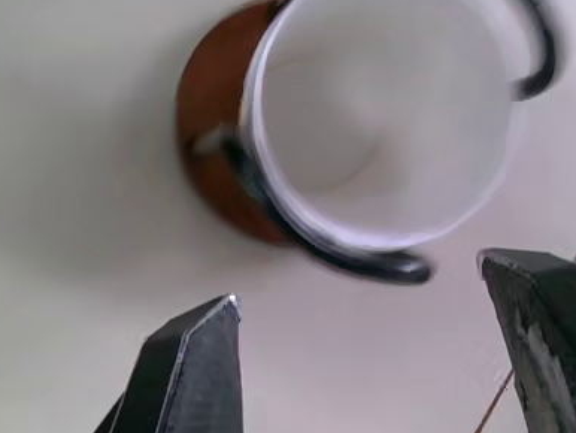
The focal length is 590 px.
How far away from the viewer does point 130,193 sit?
9.29 inches

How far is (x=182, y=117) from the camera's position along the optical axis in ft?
0.772

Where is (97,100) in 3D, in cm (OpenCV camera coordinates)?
(-7.2, -4.3, 22.8)

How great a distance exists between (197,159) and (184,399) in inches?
6.84

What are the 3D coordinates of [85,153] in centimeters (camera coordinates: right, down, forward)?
(-7.7, -2.4, 23.0)

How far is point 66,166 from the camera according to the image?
22.9 cm

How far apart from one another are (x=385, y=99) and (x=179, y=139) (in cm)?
8.7

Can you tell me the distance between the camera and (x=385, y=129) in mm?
255

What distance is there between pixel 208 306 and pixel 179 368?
2.1 centimetres

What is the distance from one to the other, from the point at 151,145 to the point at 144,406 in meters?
0.177

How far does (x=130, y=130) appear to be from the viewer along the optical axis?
233 millimetres

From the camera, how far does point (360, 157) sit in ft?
0.837

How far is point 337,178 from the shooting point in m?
0.254

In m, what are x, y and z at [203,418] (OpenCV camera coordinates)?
(-0.011, 0.027, 0.076)

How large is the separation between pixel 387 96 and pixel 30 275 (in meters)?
0.162

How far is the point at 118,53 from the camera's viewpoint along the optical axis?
228 millimetres

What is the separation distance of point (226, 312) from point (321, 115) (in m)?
0.165

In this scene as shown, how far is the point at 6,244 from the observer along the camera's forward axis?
228 mm
